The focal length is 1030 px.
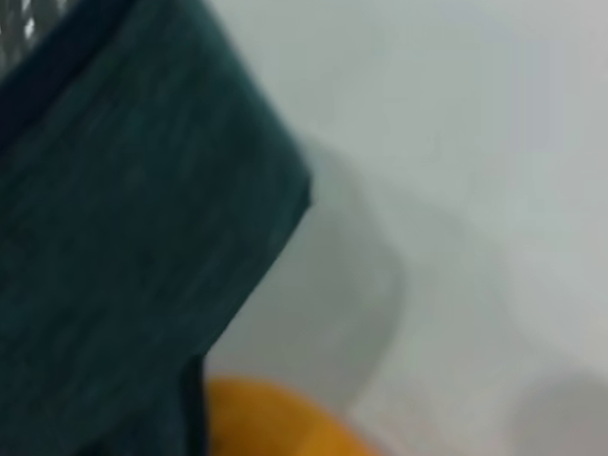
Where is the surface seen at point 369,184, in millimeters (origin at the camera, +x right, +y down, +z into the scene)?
(18, -12, 289)

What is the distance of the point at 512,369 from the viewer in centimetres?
26.0

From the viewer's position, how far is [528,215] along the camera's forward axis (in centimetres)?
28.2

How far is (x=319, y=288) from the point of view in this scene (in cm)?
27.3

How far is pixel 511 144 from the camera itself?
29.3 cm

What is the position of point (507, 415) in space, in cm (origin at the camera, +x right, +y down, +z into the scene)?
(4.9, 4.5, 25.4)

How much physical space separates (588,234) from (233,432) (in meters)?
0.112

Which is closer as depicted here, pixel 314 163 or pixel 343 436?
pixel 343 436

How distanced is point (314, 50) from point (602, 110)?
3.36 inches

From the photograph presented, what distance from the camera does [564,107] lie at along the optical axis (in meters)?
0.299

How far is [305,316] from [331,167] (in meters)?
0.047

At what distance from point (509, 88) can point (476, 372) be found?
3.52 inches

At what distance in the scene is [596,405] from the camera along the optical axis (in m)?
0.255

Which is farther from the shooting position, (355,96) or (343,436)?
(355,96)

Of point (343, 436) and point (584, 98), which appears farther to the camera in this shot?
point (584, 98)

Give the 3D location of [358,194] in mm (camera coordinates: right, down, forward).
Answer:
(15, -9, 288)

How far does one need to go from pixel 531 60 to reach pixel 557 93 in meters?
0.014

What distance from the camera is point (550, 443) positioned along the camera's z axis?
25.1 centimetres

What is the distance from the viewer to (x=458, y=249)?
0.278 meters

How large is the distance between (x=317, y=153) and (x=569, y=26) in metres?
0.086

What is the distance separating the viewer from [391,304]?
0.887ft
